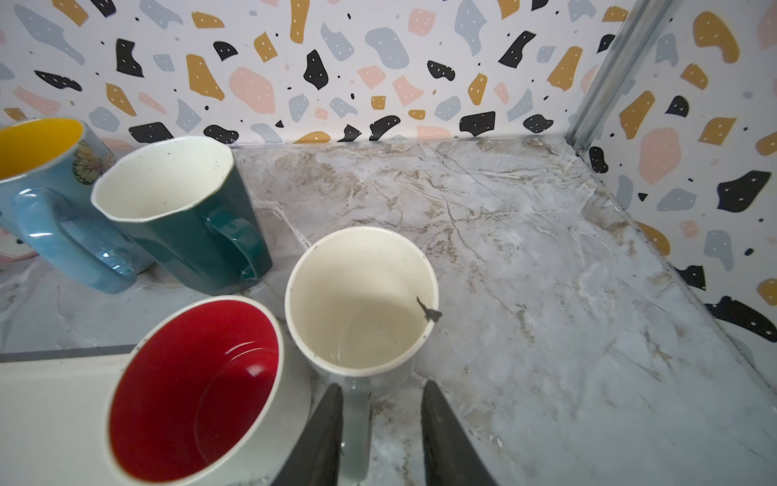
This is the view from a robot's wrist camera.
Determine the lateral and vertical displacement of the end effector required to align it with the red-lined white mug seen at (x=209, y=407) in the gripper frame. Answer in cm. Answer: left: 12.2 cm and down: 9.9 cm
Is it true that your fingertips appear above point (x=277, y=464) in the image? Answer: yes
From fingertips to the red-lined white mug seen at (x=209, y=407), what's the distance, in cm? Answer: around 16.9 cm
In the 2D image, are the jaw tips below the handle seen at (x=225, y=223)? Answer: yes
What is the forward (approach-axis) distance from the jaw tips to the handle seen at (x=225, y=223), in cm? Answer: around 9.9 cm
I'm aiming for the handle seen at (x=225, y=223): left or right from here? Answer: left
